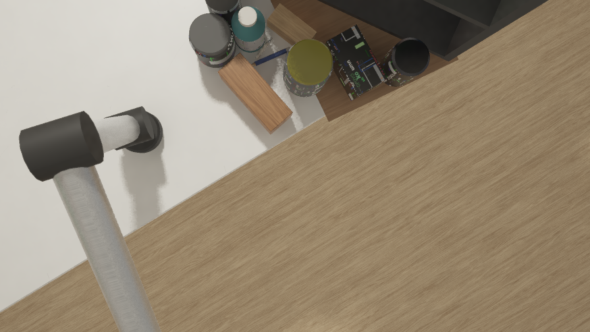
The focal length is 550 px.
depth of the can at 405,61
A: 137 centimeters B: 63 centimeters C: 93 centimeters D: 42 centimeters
C
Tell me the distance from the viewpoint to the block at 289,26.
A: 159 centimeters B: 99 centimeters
B
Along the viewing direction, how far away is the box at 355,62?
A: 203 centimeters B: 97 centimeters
B
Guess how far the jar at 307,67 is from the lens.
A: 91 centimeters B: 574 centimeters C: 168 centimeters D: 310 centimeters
A
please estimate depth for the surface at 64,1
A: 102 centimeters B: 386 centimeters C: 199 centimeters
A
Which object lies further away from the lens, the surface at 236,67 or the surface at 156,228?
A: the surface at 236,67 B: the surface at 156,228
B
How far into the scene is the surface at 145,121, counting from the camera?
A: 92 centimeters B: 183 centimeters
A
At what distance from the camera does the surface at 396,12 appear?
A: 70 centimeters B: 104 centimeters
B
